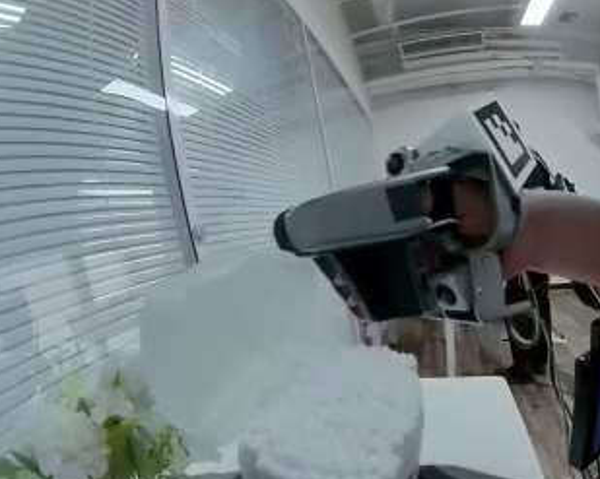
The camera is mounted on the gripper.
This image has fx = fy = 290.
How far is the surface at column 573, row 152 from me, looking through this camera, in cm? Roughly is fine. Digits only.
291
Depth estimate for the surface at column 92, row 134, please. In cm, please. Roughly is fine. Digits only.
48
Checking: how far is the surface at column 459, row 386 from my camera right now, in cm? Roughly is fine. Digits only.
53
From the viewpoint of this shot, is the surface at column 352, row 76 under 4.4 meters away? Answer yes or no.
yes
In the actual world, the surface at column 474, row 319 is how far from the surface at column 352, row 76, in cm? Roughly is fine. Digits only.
335
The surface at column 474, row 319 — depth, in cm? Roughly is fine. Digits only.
17
